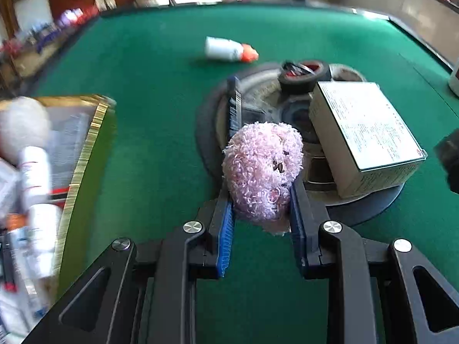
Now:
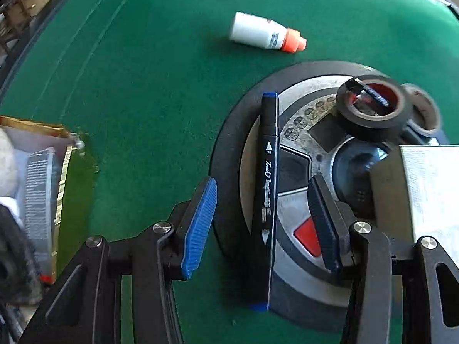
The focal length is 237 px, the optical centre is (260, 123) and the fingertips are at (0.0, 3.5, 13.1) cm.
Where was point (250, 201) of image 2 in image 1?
[224, 138]
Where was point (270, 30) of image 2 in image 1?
[232, 47]
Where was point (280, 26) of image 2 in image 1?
[237, 43]
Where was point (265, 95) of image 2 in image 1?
[228, 80]
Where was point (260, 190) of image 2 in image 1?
[230, 130]
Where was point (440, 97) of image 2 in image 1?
[374, 76]
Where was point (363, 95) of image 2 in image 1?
[296, 69]
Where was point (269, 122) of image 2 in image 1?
[231, 94]
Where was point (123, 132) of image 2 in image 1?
[132, 113]
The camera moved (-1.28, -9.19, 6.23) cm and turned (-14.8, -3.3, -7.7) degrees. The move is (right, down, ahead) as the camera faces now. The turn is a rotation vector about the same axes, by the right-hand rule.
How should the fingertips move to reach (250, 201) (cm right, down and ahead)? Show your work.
In image 1: (224, 138)
Lens distortion: small
With the camera's turn undone = (224, 138) rotated by (14.8, 3.3, 7.7) degrees = (240, 72)
Parallax in y = 72 - 201 = -129 px
Pixels from centre = 72 - 123 = -51 px
Depth = (focal length × move down - pixels from centre × move ahead) / parallax = (237 × (-9.19) - (-51) × 6.23) / (-129) = (-2178.03 - (-317.73)) / (-129) = -1860.3 / (-129) = 14.4 cm
Right of the camera ≈ -0.7 cm
Down from the camera ≈ 4.9 cm
From the fingertips = (right, down, depth) - fingertips = (-0.7, 4.9, 14.4) - (0.0, 3.5, 13.1) = (-0.7, 1.4, 1.3) cm
Between the fingers? maybe
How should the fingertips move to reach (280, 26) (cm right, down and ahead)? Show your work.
In image 1: (237, 43)
Lens distortion: small
With the camera's turn undone = (237, 43) rotated by (14.8, 3.3, 7.7) degrees = (265, -35)
Parallax in y = -35 - 26 = -61 px
Pixels from centre = -35 - 123 = -158 px
Depth = (focal length × move down - pixels from centre × move ahead) / parallax = (237 × (-9.19) - (-158) × 6.23) / (-61) = (-2178.03 - (-984.34)) / (-61) = -1193.69 / (-61) = 19.6 cm
Right of the camera ≈ 1.7 cm
Down from the camera ≈ -8.6 cm
From the fingertips = (right, down, depth) - fingertips = (1.7, -8.6, 19.6) - (0.0, 3.5, 13.1) = (1.7, -12.1, 6.5) cm
Between the fingers? no
